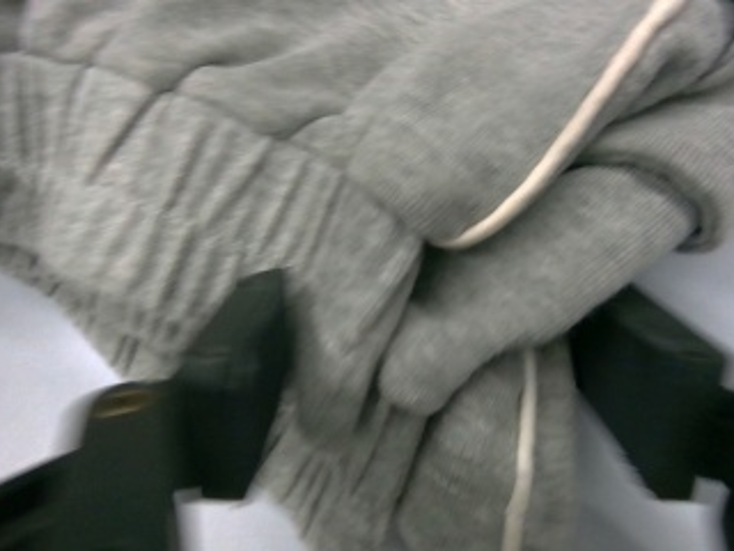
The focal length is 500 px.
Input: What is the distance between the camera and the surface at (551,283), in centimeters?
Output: ~7.3 cm
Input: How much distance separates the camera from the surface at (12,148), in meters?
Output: ~0.125 m
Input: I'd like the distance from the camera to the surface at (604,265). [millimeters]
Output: ~72 mm
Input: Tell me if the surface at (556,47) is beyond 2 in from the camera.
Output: yes
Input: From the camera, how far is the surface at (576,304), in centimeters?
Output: ~7.3 cm
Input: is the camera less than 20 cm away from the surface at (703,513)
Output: yes
